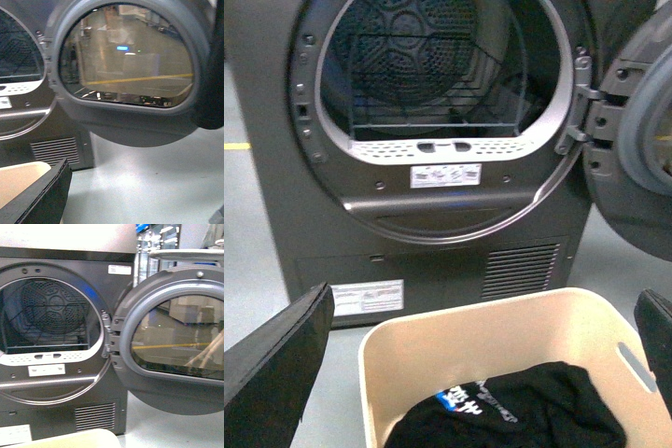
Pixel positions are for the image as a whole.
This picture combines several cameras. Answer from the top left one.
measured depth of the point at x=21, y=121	27 in
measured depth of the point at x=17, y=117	27 in
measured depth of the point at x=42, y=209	3 in
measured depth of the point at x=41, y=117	27 in
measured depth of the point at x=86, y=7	16 in
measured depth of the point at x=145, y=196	28 in
